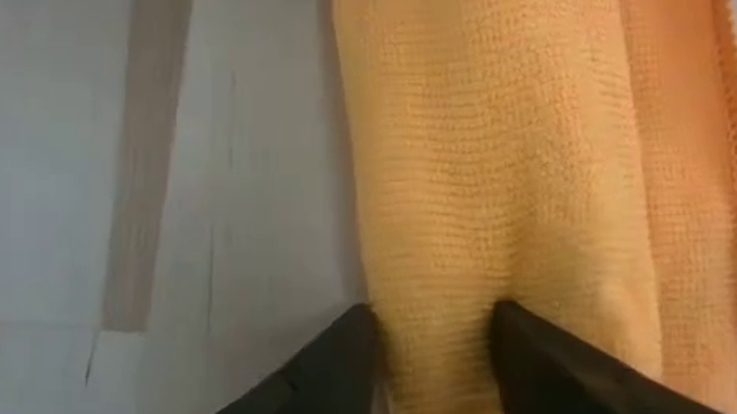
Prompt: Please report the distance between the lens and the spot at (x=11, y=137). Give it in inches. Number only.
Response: 4.0

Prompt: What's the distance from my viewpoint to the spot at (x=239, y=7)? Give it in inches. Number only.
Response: 4.4

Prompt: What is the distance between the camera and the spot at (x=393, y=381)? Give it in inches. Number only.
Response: 3.8

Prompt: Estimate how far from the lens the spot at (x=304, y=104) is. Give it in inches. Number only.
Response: 4.4

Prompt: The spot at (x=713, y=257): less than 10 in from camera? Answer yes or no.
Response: yes

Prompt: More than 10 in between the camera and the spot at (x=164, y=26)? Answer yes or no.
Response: no

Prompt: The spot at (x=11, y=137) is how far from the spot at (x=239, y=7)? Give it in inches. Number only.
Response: 2.0

